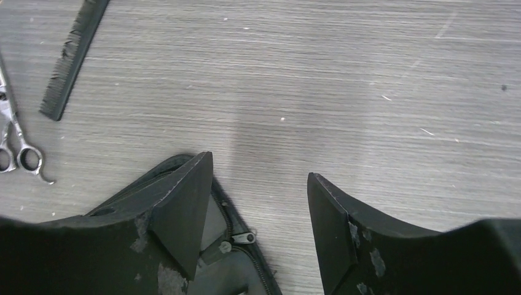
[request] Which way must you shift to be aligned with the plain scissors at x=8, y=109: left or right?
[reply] left
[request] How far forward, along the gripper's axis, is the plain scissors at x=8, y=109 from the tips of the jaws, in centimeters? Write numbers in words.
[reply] twelve centimetres
